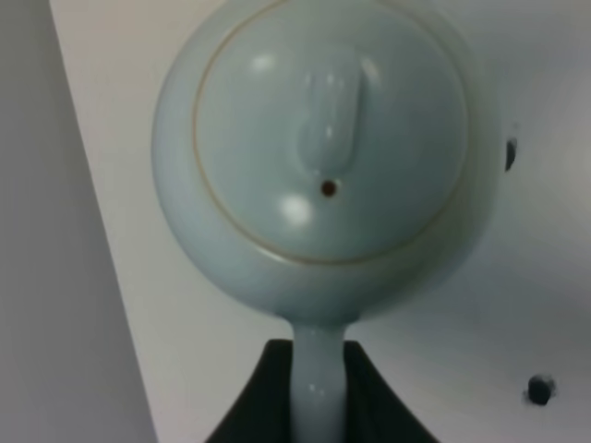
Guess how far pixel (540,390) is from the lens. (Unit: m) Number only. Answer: 0.212
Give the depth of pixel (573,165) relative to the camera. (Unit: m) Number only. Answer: 0.189
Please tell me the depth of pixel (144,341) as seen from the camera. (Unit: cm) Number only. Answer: 34.3
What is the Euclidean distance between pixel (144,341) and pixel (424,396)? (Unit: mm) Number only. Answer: 179
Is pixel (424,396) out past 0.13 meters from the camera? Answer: yes
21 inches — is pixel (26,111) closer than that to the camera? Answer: yes
